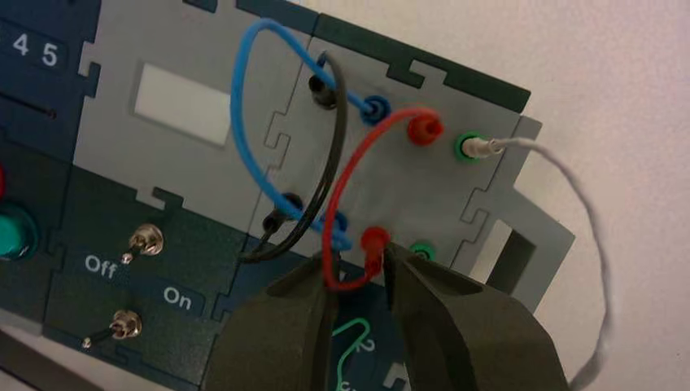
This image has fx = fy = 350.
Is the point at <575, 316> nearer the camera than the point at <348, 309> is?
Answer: no
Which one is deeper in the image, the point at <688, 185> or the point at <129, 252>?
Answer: I'd go with the point at <688, 185>.
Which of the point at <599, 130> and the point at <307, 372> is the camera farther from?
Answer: The point at <599, 130> is the more distant one.
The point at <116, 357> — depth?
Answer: Maybe 19.9 centimetres.
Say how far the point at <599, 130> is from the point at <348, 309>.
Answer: My estimate is 20.3 centimetres.
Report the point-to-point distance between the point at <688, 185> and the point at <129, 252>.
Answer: The distance is about 34.8 centimetres.
